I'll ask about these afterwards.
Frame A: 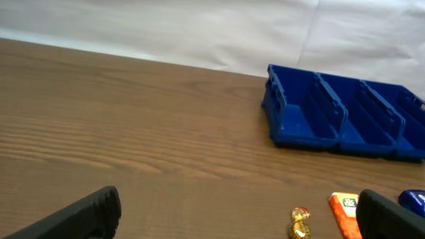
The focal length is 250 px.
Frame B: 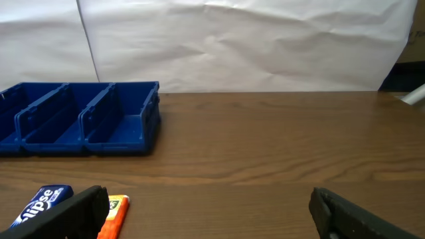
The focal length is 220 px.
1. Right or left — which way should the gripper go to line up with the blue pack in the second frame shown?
left
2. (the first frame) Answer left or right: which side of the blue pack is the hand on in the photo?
left
